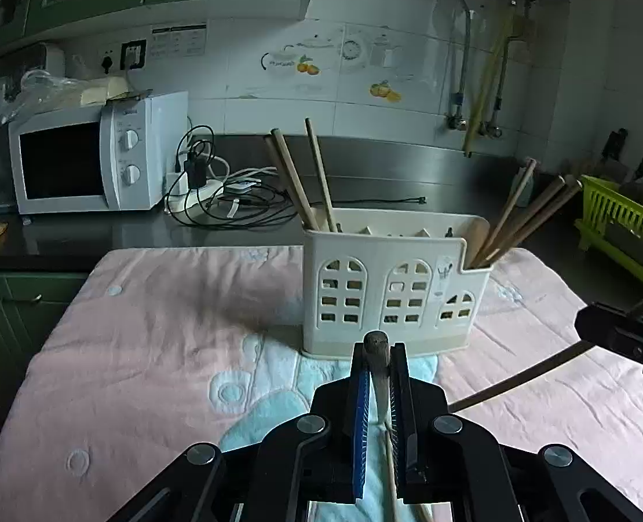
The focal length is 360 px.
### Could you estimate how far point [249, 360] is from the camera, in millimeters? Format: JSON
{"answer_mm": 357}

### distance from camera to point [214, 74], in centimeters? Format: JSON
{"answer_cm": 91.2}

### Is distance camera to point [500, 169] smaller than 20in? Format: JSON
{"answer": false}

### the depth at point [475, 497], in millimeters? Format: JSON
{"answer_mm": 46}

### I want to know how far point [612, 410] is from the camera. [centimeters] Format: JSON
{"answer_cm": 27.4}

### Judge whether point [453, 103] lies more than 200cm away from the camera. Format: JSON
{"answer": false}

